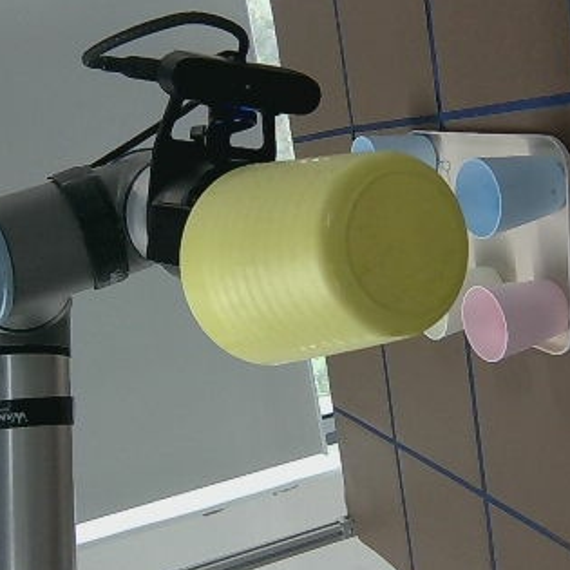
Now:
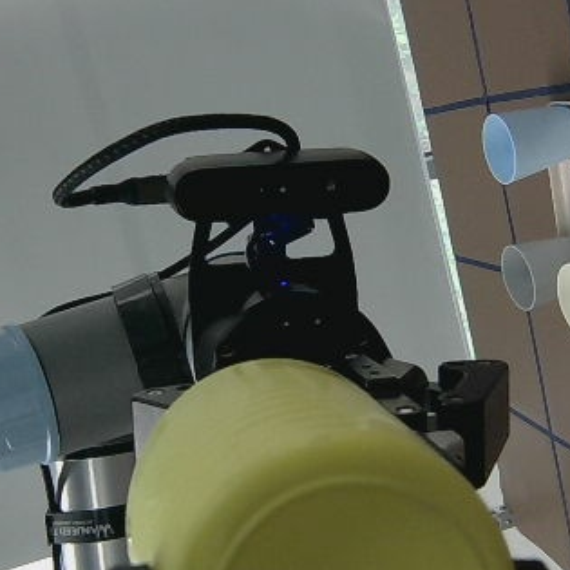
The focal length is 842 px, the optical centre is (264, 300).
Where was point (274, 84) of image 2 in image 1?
[141, 111]
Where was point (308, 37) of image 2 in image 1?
hidden
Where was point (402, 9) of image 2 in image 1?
[277, 44]
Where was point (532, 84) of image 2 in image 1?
[395, 115]
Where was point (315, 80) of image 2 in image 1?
hidden
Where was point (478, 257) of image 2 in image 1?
hidden
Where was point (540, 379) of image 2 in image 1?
[387, 389]
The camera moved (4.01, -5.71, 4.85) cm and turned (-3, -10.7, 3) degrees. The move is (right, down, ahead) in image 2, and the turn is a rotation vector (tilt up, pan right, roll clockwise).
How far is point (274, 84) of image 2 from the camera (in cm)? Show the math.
Match in image 1: (141, 111)
Lens distortion: small
Without the rotation = (141, 111) rotated by (3, 10.7, -3) degrees = (288, 69)
Disparity in y = 69 - 84 = -15 px
Pixels from centre = 69 - 300 = -231 px
Depth = (focal length · move down - pixels from centre · move ahead) / disparity = (842 · (-5.71) - (-231) · 4.85) / (-15) = (-4807.82 - (-1120.35)) / (-15) = -3687.47 / (-15) = 245.8 cm
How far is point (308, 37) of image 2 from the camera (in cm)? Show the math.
Match in image 1: hidden, so can't triangulate
Estimated depth ≈ 241.4 cm
